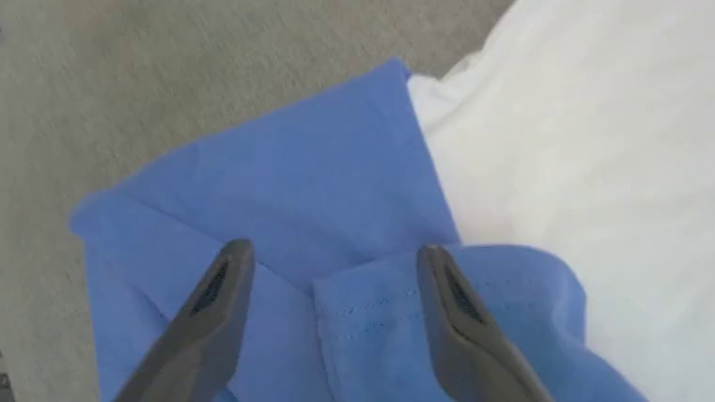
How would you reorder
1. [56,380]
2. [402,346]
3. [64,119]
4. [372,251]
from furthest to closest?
[64,119] > [56,380] > [372,251] > [402,346]

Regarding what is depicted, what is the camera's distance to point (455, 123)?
15.5 centimetres

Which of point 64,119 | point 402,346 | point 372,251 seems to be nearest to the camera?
point 402,346

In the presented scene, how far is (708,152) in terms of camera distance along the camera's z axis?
142mm

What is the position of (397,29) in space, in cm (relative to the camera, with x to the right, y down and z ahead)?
(1.5, -6.6, 18.1)

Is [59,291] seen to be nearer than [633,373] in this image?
No

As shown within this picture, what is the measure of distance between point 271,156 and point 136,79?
0.296 feet

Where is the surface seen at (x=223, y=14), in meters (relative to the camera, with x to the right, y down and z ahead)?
(-0.060, -0.083, 0.203)

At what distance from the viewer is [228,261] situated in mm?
97

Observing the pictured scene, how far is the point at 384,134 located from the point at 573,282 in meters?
0.072

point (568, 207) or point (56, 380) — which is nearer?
point (568, 207)

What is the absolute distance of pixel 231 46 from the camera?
0.646 feet

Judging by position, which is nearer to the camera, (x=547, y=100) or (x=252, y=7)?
(x=547, y=100)

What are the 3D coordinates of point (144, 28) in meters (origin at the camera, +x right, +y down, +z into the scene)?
(-0.101, -0.082, 0.212)

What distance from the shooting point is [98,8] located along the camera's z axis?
0.223 meters

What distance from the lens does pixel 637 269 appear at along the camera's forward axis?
13.3cm

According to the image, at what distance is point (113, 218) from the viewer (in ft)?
0.562

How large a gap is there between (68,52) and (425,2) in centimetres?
17.6

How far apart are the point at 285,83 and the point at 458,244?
0.095 meters

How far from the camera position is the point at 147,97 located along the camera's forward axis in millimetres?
201

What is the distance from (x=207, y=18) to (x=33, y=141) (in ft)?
0.341

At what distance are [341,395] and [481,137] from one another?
89 mm

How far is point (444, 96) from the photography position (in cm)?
15.9
